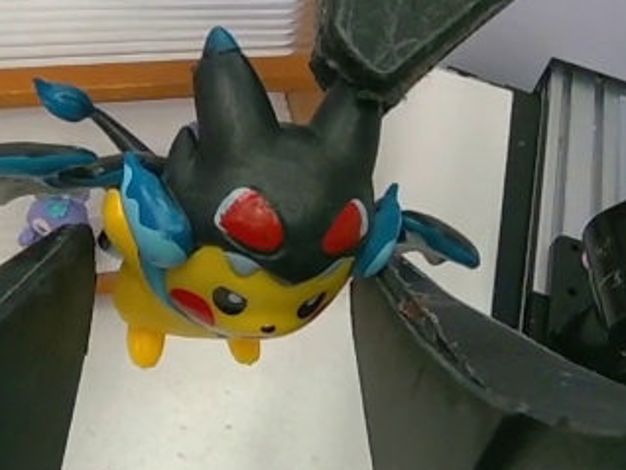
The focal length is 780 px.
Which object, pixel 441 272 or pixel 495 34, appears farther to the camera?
pixel 495 34

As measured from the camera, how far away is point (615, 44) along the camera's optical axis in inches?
27.35

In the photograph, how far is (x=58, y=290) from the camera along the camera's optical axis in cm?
12.3

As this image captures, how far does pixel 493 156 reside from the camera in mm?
646

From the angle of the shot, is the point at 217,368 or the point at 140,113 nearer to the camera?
the point at 217,368

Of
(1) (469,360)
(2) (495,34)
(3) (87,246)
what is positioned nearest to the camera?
(1) (469,360)

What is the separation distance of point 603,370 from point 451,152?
0.234 m

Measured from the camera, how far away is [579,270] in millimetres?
575

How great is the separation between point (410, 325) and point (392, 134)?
1.799 feet

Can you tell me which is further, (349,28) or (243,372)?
(243,372)

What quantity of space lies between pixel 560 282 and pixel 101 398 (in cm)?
32.6

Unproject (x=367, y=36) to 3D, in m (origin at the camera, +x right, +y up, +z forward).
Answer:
(0.008, 0.029, 0.113)

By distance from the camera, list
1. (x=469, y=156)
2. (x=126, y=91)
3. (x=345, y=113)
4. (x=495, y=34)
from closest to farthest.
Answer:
(x=345, y=113) < (x=126, y=91) < (x=469, y=156) < (x=495, y=34)

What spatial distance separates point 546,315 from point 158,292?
0.479 m

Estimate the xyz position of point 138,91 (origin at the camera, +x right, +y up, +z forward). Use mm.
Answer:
(-92, 76, 399)

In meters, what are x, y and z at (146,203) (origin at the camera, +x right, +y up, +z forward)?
(-0.024, 0.005, 0.110)

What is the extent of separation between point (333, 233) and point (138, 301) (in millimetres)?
39

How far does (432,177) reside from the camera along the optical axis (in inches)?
24.36

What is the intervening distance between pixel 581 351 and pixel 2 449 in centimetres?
43.6

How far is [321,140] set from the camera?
0.360 ft

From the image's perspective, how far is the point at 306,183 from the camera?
106mm

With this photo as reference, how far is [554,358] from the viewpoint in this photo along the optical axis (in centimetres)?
9.1

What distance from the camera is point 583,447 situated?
5.0 centimetres
